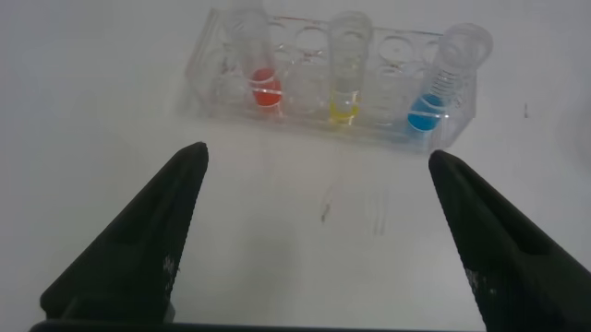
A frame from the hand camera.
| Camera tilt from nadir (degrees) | 21° |
